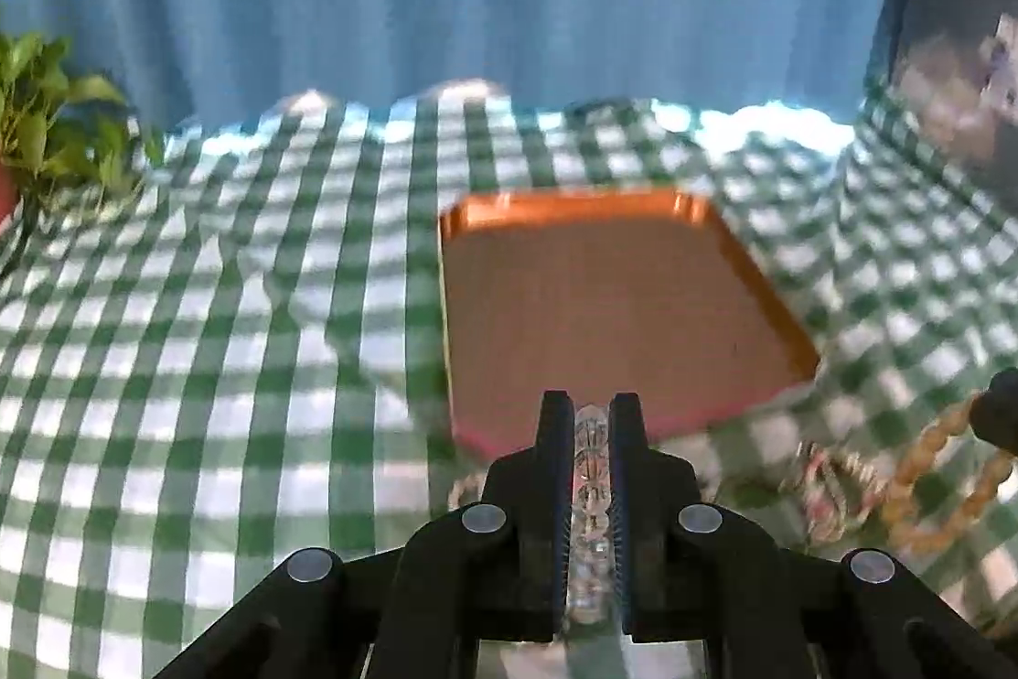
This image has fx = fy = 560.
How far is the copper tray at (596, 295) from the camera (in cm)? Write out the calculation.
True span: about 25.4 cm
Edge pixels: (445, 330), (780, 300)
Apparent span = sqrt((780 - 445)^2 + (330 - 300)^2) = 336 px
Distance from the camera = focal length * true span / apparent span = 560 * 25.4 / 336 = 42.3 cm
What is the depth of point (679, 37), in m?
0.603
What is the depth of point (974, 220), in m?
0.553
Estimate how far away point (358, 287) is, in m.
0.406
